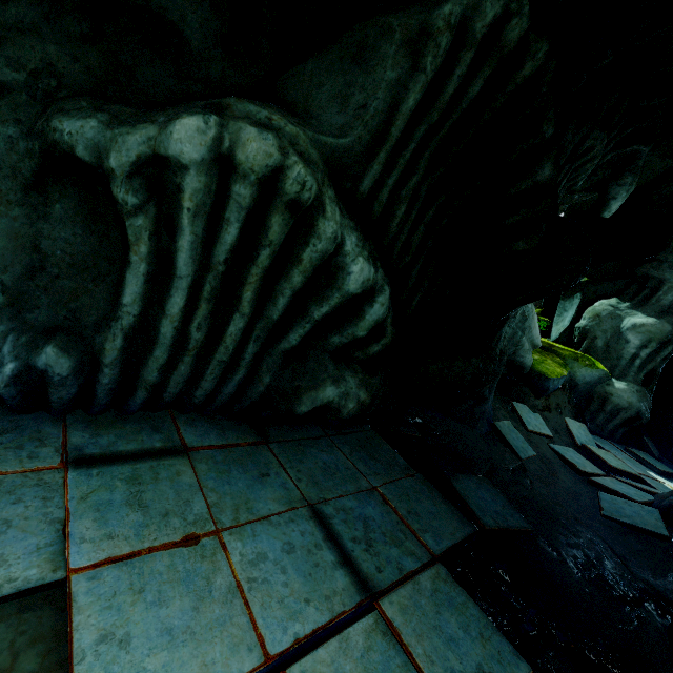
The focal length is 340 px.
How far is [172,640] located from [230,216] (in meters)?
2.33

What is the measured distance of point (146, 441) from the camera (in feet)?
9.06

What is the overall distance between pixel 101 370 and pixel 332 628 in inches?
89.6

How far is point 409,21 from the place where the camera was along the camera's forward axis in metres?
2.14

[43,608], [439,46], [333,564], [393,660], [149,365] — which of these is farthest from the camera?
[149,365]

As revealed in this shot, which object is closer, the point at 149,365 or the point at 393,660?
the point at 393,660

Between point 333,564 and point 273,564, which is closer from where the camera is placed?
point 273,564

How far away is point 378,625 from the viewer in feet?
6.87

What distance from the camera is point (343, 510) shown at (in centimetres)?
290

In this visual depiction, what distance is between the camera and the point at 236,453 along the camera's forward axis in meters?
3.05

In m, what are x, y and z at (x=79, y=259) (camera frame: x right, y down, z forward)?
(-1.81, -0.55, 2.37)

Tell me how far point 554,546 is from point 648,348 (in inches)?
304

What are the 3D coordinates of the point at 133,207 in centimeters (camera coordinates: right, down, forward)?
(-124, -78, 205)

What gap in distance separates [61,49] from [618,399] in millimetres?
11546

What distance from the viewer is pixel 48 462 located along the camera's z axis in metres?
2.23

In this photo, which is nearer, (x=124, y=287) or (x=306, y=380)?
(x=124, y=287)

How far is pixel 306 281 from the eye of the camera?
247 cm

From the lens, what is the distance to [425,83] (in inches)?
88.0

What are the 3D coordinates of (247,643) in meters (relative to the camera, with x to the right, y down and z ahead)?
(-0.47, 1.61, 1.77)

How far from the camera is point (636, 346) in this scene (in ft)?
28.9

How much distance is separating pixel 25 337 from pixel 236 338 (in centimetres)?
131

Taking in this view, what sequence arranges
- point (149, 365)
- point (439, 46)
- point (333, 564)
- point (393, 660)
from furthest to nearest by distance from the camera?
point (149, 365), point (333, 564), point (439, 46), point (393, 660)

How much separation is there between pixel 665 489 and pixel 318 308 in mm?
8776
